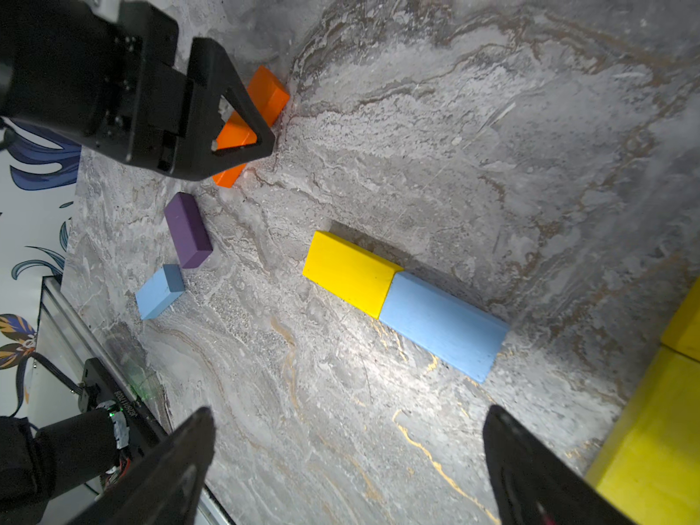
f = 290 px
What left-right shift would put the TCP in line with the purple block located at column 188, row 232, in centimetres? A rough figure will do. left: 15
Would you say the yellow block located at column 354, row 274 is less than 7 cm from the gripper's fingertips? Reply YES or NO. NO.
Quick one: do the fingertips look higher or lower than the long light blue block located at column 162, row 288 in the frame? Lower.
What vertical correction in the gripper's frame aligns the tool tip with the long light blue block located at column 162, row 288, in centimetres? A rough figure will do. down: 6
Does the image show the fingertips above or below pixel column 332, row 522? Above.
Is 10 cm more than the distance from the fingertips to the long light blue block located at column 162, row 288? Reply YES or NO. NO.
